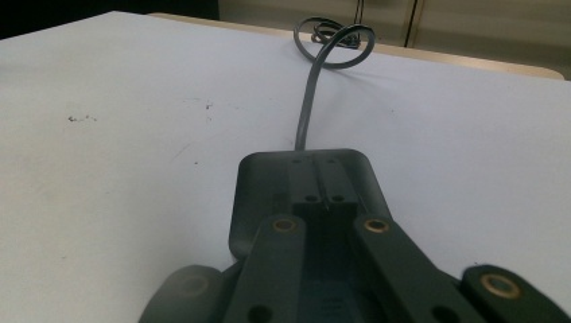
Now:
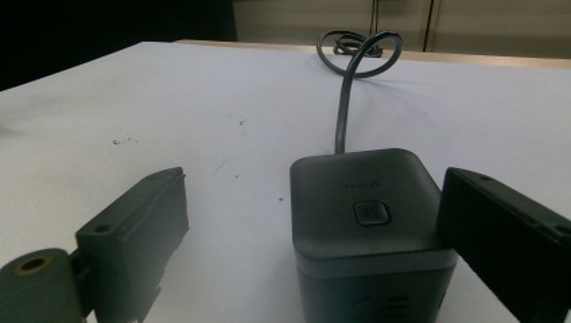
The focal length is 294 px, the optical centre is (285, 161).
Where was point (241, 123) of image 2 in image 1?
[208, 107]
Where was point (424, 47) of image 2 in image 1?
[406, 42]
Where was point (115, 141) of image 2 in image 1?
[71, 118]
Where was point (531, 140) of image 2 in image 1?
[486, 144]
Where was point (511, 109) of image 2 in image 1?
[472, 112]
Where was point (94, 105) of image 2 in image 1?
[52, 77]
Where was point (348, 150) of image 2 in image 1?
[308, 144]
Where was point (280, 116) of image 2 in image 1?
[249, 103]
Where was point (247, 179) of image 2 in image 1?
[206, 167]
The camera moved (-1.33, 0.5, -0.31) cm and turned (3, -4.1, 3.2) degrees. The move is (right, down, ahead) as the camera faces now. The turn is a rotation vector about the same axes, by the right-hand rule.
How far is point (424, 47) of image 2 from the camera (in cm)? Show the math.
Same point in image 1: (406, 42)
Lens distortion: small
Without the rotation = (406, 42) rotated by (-3, 4.1, -3.2) degrees = (422, 49)
Parallax in x = 422 - 424 = -2 px, too small to triangulate
Depth by eye ≈ 133.2 cm
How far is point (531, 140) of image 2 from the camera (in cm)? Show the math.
Same point in image 1: (486, 144)
Lens distortion: small
Without the rotation = (486, 144) rotated by (-3, 4.1, -3.2) degrees = (517, 147)
Parallax in x = 517 - 531 = -14 px
Pixels from centre = 517 - 285 = 232 px
Depth = (focal length · move right - pixels from centre · move ahead) / parallax = (294 · (-1.33) - 232 · (-0.31)) / (-14) = (-391.02 - (-71.92)) / (-14) = -319.1 / (-14) = 22.8 cm
